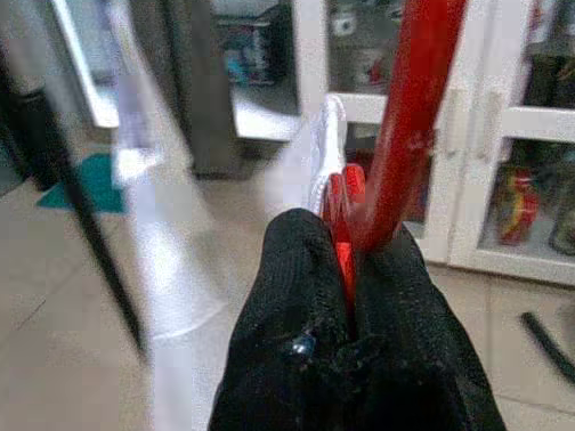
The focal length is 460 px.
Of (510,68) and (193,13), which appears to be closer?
(510,68)

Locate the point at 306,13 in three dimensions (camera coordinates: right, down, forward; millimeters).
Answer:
(34, -374, 837)

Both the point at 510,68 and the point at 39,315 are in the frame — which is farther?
the point at 39,315

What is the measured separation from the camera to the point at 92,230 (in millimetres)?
511

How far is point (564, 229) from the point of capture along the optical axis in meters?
1.001

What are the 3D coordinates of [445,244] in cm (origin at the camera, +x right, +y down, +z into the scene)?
(36.7, 6.8, 106.5)

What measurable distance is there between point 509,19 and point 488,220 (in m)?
0.464

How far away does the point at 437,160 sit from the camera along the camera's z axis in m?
0.932

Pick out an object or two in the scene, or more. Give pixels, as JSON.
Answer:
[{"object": "red hanger", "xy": [422, 78]}]

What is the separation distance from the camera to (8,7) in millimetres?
384

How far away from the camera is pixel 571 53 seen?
77.1 cm

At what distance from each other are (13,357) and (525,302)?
116.2cm

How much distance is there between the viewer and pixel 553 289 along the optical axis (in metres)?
1.083

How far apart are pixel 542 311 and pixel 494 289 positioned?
0.369ft

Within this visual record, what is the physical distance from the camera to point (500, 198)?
3.317 ft

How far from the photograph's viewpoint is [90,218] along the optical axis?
1.663ft

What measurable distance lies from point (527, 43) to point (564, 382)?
2.157ft
